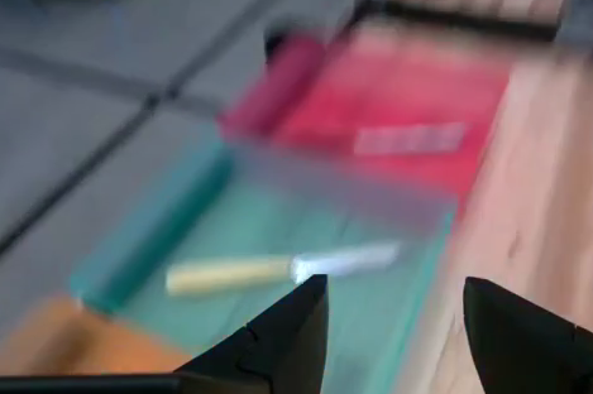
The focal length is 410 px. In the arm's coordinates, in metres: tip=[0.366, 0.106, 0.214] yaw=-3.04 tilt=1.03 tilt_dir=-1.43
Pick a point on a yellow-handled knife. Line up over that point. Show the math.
Yellow-handled knife: at (271, 269)
Spot straight below the gripper: below the picture
Error right in the picture: about -0.101 m
Error up in the picture: about 0.141 m
Picture right, in the arm's axes = (cos(yaw), sin(yaw)) = (cos(-3.04), sin(-3.04)) = (-0.995, -0.101)
Picture up, in the arm's axes = (-sin(yaw), cos(yaw)) = (0.101, -0.995)
Move = error right * picture right + error up * picture up = -0.101 * (-0.995, -0.101) + 0.141 * (0.101, -0.995) = (0.115, -0.130) m
Target = tip + move = (0.366, 0.106) + (0.115, -0.130) = (0.481, -0.024) m
Distance to move = sqrt(0.115^2 + (-0.130)^2) = 0.174 m
Lined up before the move (within 0.02 m)? 0.174 >= 0.02, so no
